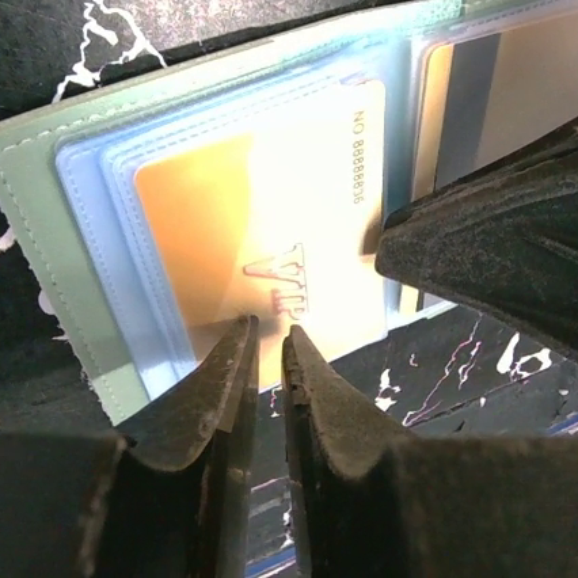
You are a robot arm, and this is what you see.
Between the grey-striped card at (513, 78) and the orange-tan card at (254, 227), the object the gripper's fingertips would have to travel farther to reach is the grey-striped card.
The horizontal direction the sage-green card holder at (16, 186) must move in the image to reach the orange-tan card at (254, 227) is right.
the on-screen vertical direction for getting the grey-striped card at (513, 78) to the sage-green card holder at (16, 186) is down
